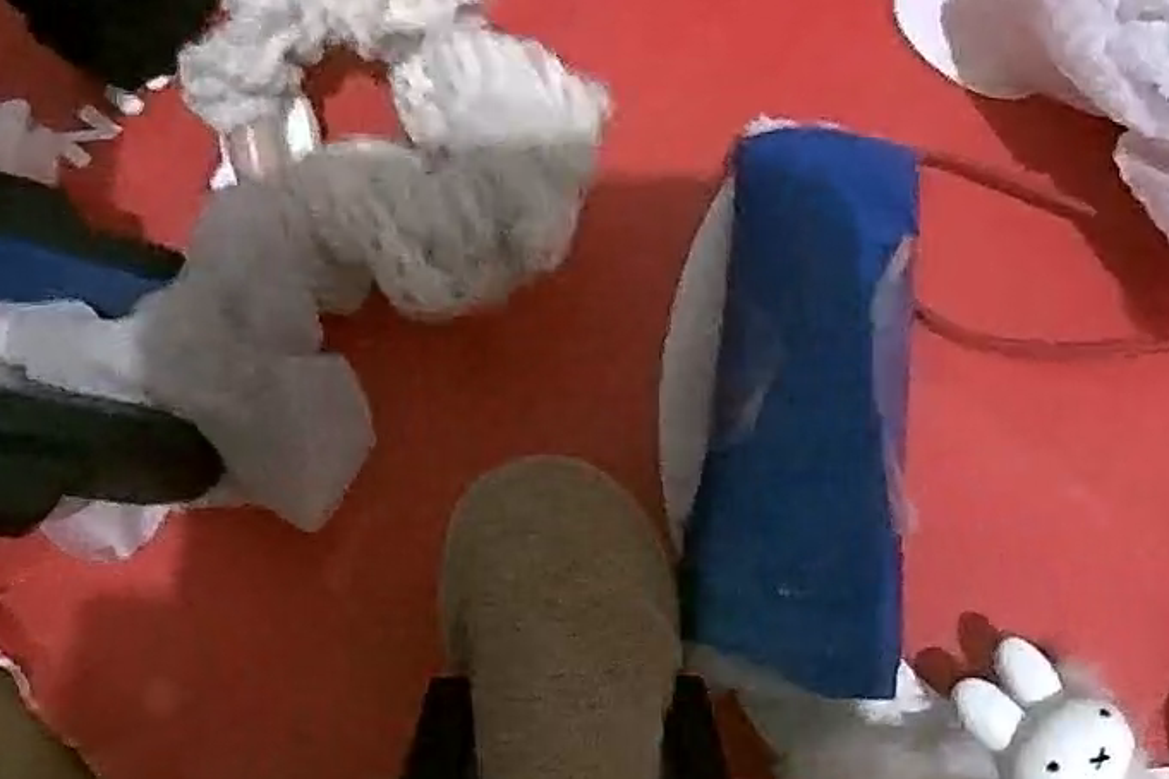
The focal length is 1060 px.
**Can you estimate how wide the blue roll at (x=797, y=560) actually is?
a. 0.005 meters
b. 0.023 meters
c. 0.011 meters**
b. 0.023 meters

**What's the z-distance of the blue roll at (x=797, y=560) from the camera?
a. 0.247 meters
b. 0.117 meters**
b. 0.117 meters

